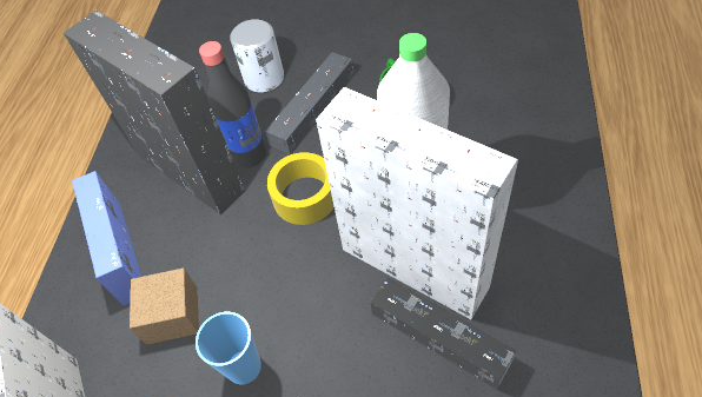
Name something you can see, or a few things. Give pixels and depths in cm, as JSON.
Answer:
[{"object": "box", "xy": [164, 306], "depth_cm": 79.1}]

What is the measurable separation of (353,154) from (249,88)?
0.489m

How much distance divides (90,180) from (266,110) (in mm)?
320

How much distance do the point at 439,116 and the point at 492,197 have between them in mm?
183

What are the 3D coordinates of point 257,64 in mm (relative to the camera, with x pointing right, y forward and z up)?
(-159, 1018, 228)

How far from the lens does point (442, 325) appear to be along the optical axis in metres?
0.766

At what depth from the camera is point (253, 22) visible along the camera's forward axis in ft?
3.345

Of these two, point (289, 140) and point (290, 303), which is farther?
point (289, 140)

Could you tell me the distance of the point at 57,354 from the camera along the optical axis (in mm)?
768

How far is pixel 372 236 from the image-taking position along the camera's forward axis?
2.582ft

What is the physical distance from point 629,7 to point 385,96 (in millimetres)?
1800

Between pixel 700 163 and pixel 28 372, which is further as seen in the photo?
pixel 700 163

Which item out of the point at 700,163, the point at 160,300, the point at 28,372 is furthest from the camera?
the point at 700,163

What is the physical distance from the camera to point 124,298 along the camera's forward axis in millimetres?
852

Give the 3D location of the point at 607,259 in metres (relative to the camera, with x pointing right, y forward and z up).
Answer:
(0.354, 0.839, -0.084)

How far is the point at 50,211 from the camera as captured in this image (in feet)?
6.135

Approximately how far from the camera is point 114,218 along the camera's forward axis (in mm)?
881

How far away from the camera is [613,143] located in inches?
71.64
